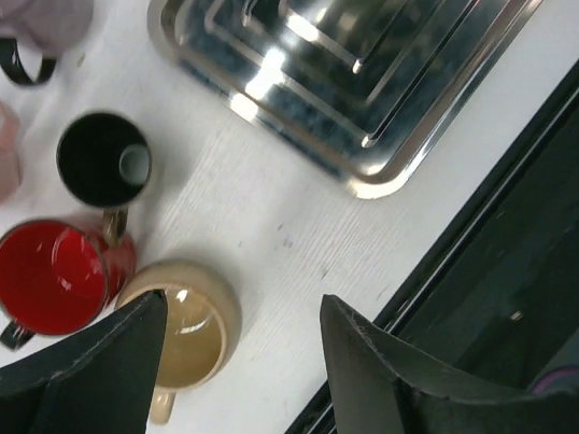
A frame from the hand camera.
Would tapping the purple mug located at [47, 22] from the right move it closer to the middle of the image?
Answer: no
If I rotate the picture 270 degrees clockwise, is the gripper above or below the purple mug located at [47, 22]?
Answer: above
